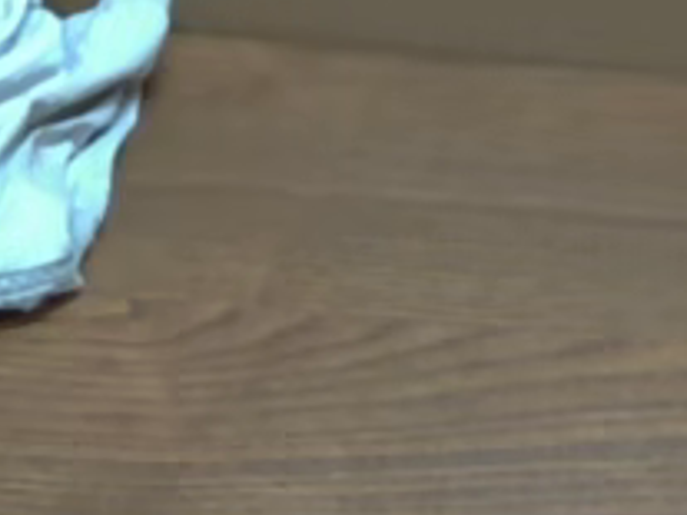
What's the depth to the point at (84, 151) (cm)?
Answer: 47.4
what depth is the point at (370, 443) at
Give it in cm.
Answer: 35.0
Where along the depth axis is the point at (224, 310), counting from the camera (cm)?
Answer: 40.5
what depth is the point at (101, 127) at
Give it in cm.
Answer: 49.1
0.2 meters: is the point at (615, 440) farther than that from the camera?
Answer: Yep.
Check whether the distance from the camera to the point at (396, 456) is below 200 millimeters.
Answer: Nope.
